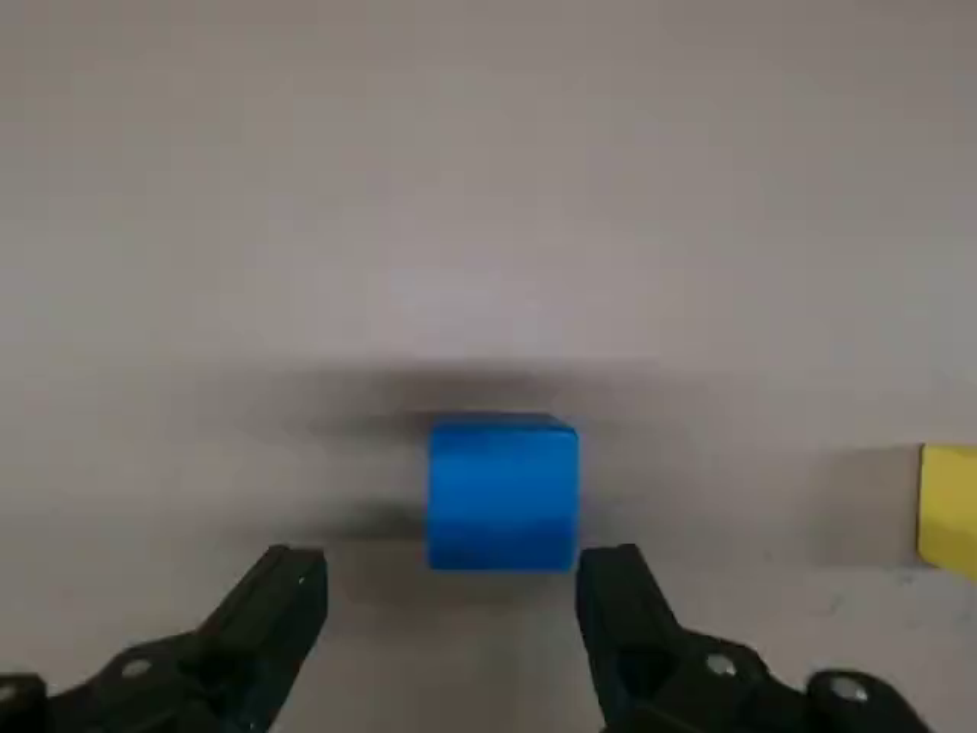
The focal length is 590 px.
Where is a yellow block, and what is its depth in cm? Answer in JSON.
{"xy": [948, 507], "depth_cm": 23.9}
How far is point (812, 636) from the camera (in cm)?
25.3
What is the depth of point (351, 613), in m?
0.24
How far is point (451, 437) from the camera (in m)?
0.19
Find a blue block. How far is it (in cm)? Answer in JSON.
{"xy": [501, 492], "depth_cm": 19.0}
